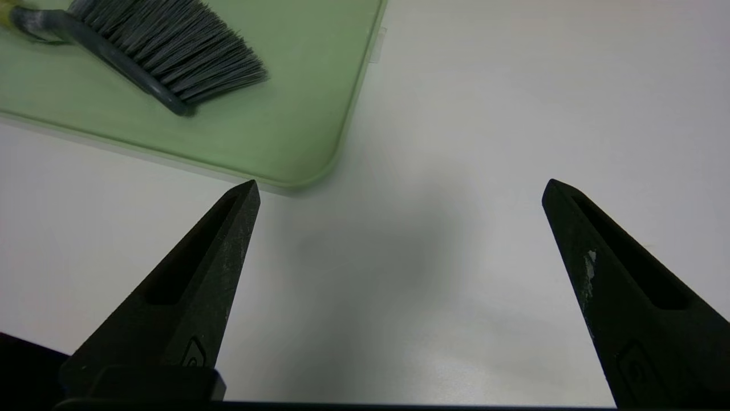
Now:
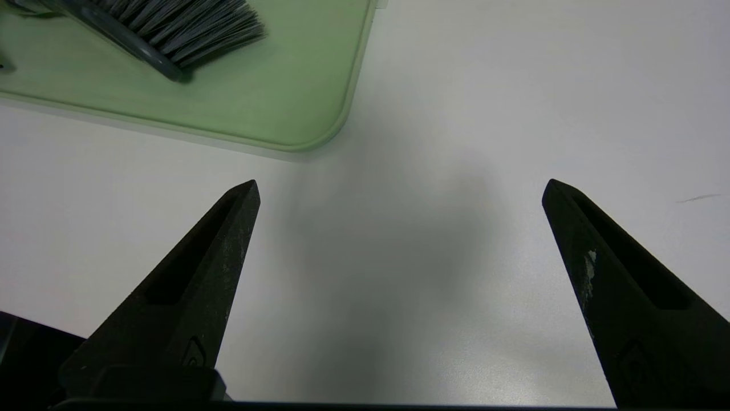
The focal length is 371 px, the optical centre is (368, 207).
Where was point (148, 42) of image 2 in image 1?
[160, 81]
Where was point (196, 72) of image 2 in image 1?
[199, 107]
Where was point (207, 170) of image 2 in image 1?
[207, 200]
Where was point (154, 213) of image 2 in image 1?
[153, 238]
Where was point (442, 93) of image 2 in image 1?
[426, 141]
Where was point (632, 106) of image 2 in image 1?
[587, 162]
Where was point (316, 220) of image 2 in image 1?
[309, 251]
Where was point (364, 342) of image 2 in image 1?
[349, 366]
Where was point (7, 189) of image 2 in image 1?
[3, 208]
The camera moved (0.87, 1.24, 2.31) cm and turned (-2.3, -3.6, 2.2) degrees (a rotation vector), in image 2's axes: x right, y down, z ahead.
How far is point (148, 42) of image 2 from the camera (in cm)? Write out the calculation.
In image 1: (160, 81)
Lens distortion: small
Corrected for the turn = (160, 81) rotated by (2.3, 3.6, -2.2) degrees = (182, 76)
Shift in x = 182 - 148 = 34 px
Pixels from centre = 182 - 368 = -186 px
Depth = (focal length * move right - pixels from centre * move ahead) / shift = (371 * 0.87 - (-186) * 2.31) / 34 = (322.77 - (-429.66)) / 34 = 752.43 / 34 = 22.1 cm
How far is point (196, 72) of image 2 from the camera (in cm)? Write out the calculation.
In image 1: (199, 107)
Lens distortion: small
Corrected for the turn = (199, 107) rotated by (2.3, 3.6, -2.2) degrees = (221, 100)
Shift in y = 100 - 72 = 28 px
Pixels from centre = 100 - 207 = -107 px
Depth = (focal length * move down - pixels from centre * move ahead) / shift = (371 * 1.24 - (-107) * 2.31) / 28 = (460.04 - (-247.17)) / 28 = 707.21 / 28 = 25.3 cm
